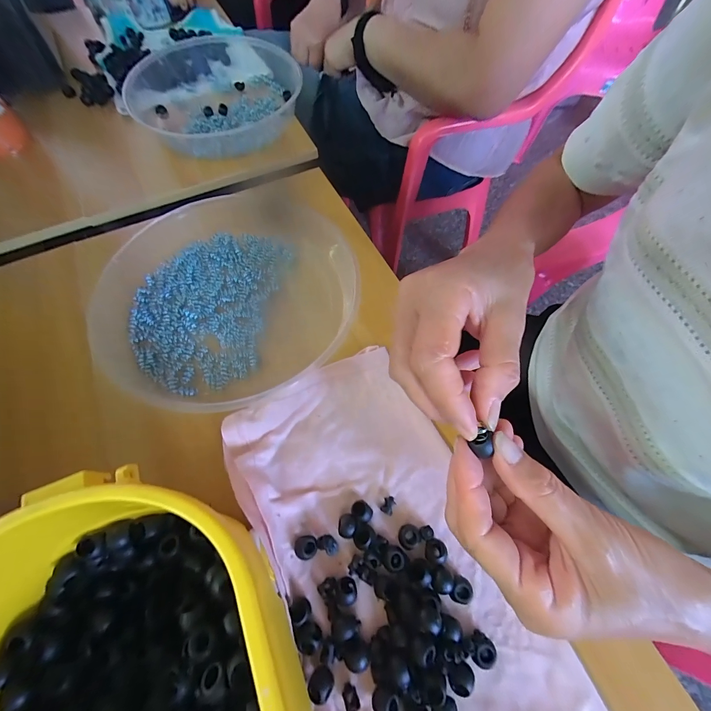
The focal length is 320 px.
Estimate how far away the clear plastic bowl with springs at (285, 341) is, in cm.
31.0
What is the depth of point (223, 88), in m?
0.42
